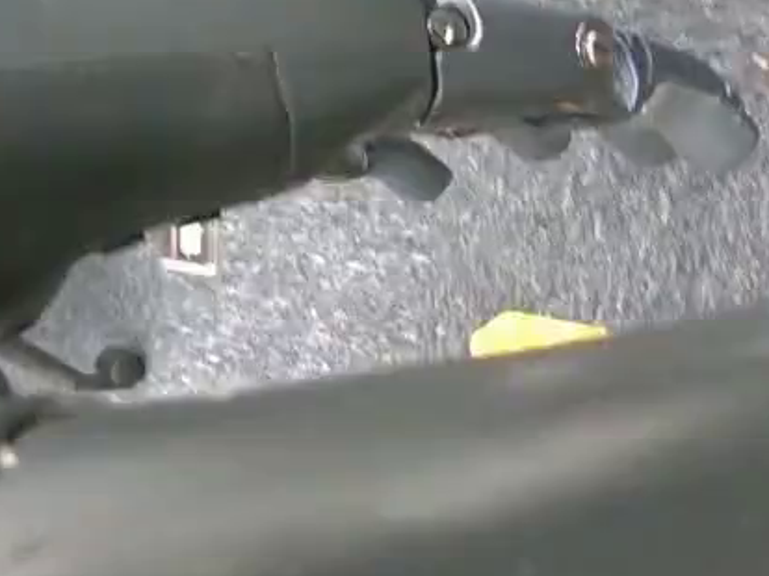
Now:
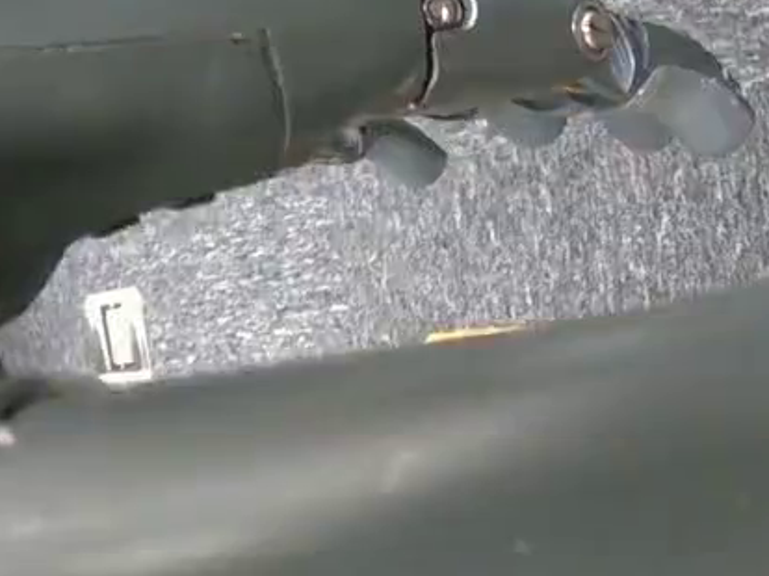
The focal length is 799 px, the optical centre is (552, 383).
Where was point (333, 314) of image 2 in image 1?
[404, 268]
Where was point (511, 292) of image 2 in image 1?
[599, 297]
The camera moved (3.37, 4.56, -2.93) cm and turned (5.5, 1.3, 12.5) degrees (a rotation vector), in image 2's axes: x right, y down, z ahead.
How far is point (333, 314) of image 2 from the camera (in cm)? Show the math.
Same point in image 1: (404, 268)
Lens distortion: small
Without the rotation = (404, 268) rotated by (-5.5, -1.3, -12.5) degrees = (373, 381)
Shift in y = 381 - 314 = 67 px
Pixels from centre = 381 - 383 = -2 px
Depth = (focal length * move down - pixels from centre * move ahead) / shift = (799 * 4.56 - (-2) * (-2.93)) / 67 = (3643.44 - 5.86) / 67 = 3637.58 / 67 = 54.3 cm
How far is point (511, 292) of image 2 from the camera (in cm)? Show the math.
Same point in image 1: (599, 297)
Lens distortion: small
Without the rotation = (599, 297) rotated by (-5.5, -1.3, -12.5) degrees = (569, 367)
Shift in y = 367 - 292 = 75 px
Pixels from centre = 367 - 383 = -16 px
Depth = (focal length * move down - pixels from centre * move ahead) / shift = (799 * 4.56 - (-16) * (-2.93)) / 75 = (3643.44 - 46.88) / 75 = 3596.56 / 75 = 48.0 cm
